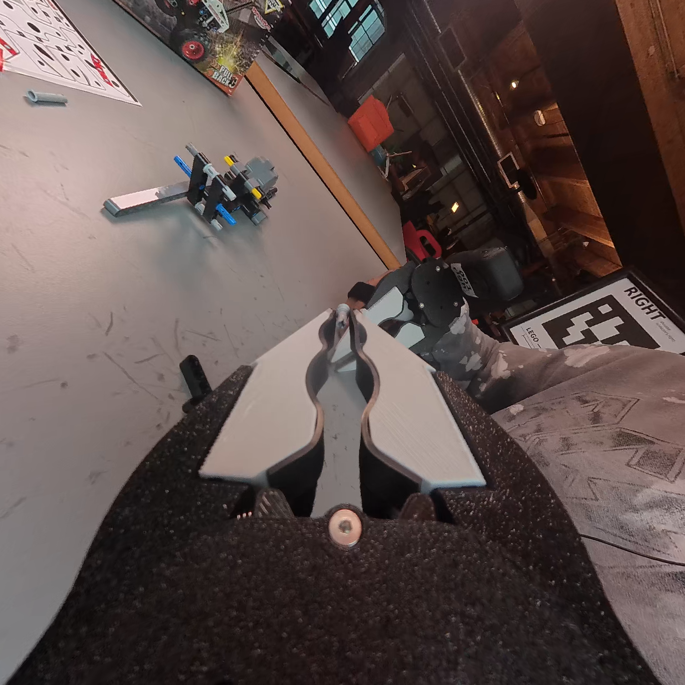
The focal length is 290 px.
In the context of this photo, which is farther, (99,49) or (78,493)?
(99,49)

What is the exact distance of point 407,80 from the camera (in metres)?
4.208

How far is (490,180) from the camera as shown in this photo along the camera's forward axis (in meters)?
4.978

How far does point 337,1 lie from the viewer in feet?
11.124

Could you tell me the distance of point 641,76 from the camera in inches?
104.75

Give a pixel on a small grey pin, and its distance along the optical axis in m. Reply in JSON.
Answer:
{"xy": [341, 311], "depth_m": 0.141}

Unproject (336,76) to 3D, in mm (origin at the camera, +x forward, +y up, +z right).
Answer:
(3604, 3336, -69)

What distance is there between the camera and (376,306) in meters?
0.291

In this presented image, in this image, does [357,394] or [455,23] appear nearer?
[357,394]

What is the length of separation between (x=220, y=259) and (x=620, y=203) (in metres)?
4.667

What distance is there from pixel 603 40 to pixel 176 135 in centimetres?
428.7

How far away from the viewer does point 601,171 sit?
315.1 cm

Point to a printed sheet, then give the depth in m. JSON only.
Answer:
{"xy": [55, 51], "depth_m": 0.208}

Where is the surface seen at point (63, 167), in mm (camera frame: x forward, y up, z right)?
(168, 102, -163)

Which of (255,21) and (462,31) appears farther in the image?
(462,31)

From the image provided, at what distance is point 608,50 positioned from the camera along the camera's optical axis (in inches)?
103.71

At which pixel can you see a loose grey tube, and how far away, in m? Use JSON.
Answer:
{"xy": [46, 98], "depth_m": 0.178}

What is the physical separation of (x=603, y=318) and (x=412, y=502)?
33.35 inches

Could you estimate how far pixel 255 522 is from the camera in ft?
0.172

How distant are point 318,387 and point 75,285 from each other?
0.135 metres
